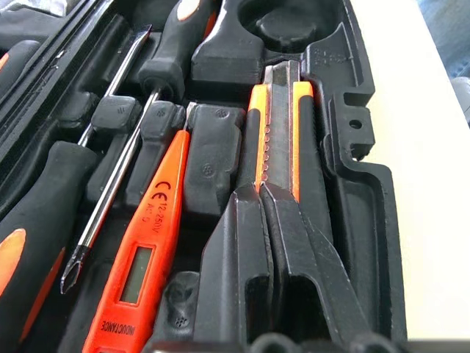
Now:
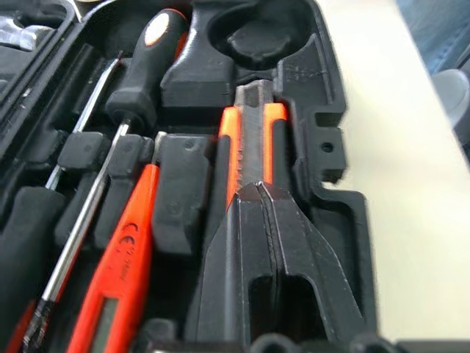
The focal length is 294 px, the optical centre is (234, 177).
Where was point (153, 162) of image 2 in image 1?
[184, 128]
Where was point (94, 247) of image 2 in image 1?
[124, 204]
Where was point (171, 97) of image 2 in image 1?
[201, 70]
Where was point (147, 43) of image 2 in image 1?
[179, 17]
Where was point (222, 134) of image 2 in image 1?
[251, 107]
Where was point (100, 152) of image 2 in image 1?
[132, 115]
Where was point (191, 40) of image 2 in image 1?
[222, 19]
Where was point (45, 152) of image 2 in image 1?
[77, 112]
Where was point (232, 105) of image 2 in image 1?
[261, 83]
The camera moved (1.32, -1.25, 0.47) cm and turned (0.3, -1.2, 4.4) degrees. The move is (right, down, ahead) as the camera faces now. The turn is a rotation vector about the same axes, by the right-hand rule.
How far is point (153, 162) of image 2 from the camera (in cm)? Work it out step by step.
Same point in image 1: (184, 128)
Lens distortion: small
Corrected for the turn = (184, 128) rotated by (-0.3, 1.2, -4.4) degrees = (187, 133)
Disparity in x = 187 − 153 = 34 px
Pixels from centre = 187 − 234 = -47 px
Depth = (focal length × move right − pixels from centre × move ahead) ÷ disparity = (294 × 1.32 − (-47) × 0.47) ÷ 34 = (388.08 − (-22.09)) ÷ 34 = 410.17 ÷ 34 = 12.1 cm
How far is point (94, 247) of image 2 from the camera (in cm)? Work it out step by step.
Same point in image 1: (124, 204)
Lens distortion: small
Corrected for the turn = (124, 204) rotated by (-0.3, 1.2, -4.4) degrees = (133, 213)
Disparity in x = 133 − 94 = 39 px
Pixels from centre = 133 − 234 = -101 px
Depth = (focal length × move right − pixels from centre × move ahead) ÷ disparity = (294 × 1.32 − (-101) × 0.47) ÷ 39 = (388.08 − (-47.47)) ÷ 39 = 435.55 ÷ 39 = 11.2 cm
